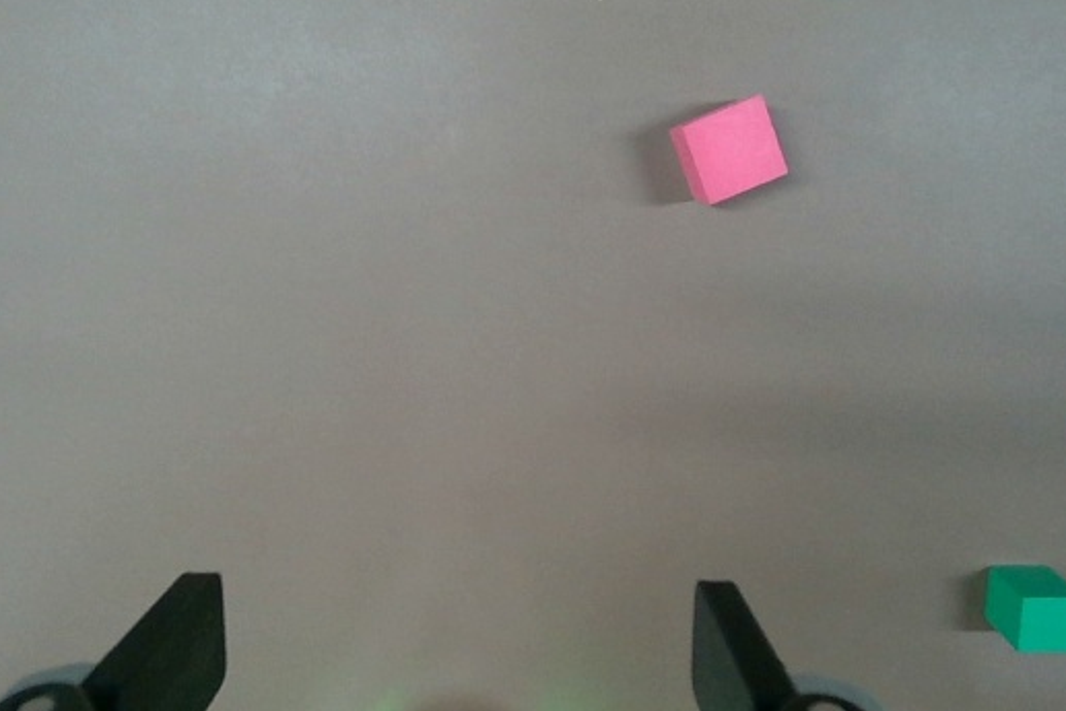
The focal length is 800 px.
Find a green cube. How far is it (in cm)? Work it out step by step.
Location: (1031, 604)
Opposite edges: (1036, 565), (1036, 650)
Size in pixels = 650 - 565 = 85 px
Actual size ≈ 6.8 cm
Depth = focal length × actual size / size in pixels = 800 × 6.8 / 85 = 64.0 cm
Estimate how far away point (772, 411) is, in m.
0.662
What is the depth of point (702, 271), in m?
0.641
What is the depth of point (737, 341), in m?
0.651
